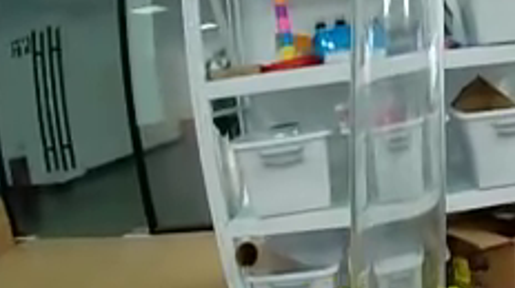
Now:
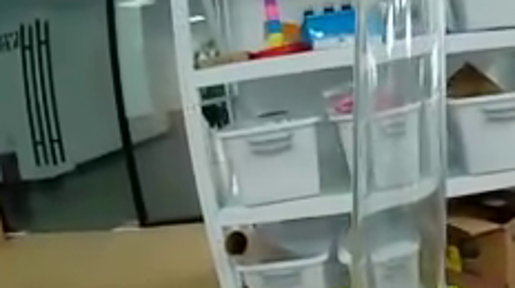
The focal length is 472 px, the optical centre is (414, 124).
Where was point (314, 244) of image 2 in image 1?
[324, 257]
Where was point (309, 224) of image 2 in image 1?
[319, 237]
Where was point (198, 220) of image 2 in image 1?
[208, 228]
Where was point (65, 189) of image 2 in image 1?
[75, 194]
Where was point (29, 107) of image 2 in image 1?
[40, 112]
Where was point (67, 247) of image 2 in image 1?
[77, 252]
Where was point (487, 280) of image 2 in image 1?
out of view
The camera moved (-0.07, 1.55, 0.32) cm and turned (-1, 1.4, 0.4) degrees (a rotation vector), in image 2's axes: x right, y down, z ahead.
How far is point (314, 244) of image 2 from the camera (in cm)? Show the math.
Same point in image 1: (324, 257)
Lens distortion: too large to triangulate
Depth ≈ 146.2 cm
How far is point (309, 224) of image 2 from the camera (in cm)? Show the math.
Same point in image 1: (319, 237)
Lens distortion: small
With the camera's turn undone = (319, 237) rotated by (1, -1.4, -0.4) degrees = (308, 230)
Shift in y = 230 − 224 = 6 px, too small to triangulate
Depth ≈ 162.7 cm
